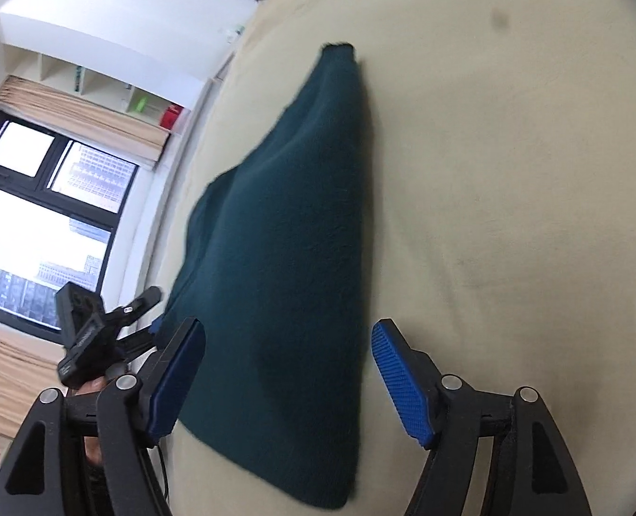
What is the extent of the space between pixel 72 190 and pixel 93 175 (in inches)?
7.92

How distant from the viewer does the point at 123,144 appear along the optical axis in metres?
1.63

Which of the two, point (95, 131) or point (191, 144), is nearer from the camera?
point (191, 144)

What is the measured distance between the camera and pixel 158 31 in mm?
1101

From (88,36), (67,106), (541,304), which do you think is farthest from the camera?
(67,106)

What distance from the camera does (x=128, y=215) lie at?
1.81m

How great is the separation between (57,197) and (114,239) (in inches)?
24.22

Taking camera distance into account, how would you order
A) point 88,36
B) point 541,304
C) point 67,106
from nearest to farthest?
point 541,304 < point 88,36 < point 67,106

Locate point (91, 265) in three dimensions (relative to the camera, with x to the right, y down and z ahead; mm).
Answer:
(-1667, 64, 1727)

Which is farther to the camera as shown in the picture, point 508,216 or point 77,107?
point 77,107

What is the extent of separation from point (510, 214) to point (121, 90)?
2.34 m

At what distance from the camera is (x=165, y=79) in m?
1.29

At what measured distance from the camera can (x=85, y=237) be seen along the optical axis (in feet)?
5.56

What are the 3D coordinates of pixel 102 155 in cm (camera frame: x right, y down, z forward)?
(-160.9, -77.8, 170.0)

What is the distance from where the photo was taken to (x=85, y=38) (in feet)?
2.92

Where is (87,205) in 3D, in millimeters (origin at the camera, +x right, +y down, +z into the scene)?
(-1684, -389, 1668)

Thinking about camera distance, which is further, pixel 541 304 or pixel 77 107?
pixel 77 107

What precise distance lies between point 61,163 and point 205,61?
1.38 metres

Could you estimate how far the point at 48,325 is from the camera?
1532 millimetres

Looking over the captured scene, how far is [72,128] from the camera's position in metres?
1.40

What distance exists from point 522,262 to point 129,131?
2254mm

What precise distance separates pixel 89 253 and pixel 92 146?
0.80 m

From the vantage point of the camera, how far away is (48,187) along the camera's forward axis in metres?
1.48
